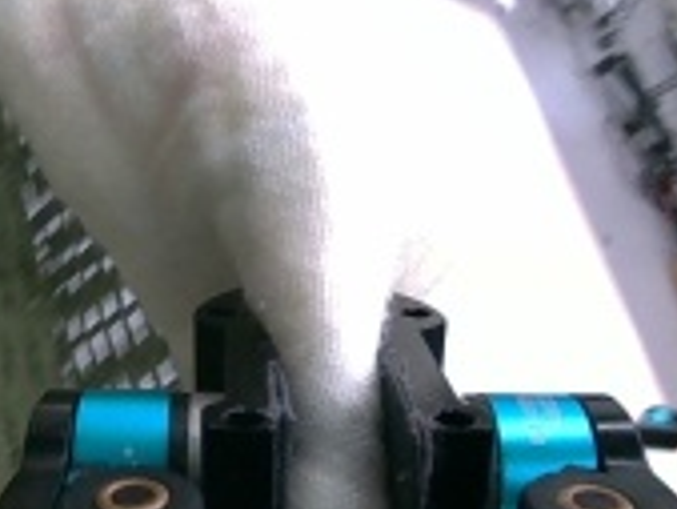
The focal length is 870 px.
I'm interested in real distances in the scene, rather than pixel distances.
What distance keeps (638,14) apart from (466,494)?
4.397 meters

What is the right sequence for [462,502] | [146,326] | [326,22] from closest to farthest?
1. [462,502]
2. [326,22]
3. [146,326]

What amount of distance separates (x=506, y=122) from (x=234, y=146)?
68.0 cm

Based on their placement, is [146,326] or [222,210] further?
[146,326]

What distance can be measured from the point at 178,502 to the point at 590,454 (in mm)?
38

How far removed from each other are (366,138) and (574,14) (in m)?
4.013

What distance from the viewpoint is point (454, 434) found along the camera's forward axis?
7.8cm

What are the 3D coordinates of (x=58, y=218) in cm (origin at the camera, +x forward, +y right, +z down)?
(28.6, -9.5, -1.2)

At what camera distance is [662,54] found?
13.437 feet

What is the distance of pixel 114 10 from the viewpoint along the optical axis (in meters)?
0.106

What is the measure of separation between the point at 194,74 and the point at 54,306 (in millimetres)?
204

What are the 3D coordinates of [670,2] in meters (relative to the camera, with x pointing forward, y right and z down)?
(4.154, 1.452, -1.111)

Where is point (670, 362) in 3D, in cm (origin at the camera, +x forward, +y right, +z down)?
(292.6, 105.4, 35.4)

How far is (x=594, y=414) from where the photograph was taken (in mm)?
84

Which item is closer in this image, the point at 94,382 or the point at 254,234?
the point at 254,234

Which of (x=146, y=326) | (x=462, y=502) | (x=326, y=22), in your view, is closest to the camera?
(x=462, y=502)

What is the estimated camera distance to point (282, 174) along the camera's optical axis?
9.6 centimetres

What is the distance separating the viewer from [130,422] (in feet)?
0.264

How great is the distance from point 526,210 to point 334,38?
59.8 cm

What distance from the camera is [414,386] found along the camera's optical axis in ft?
0.283

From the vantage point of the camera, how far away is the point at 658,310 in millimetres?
3073

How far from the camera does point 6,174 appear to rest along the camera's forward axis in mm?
298

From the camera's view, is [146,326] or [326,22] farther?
[146,326]
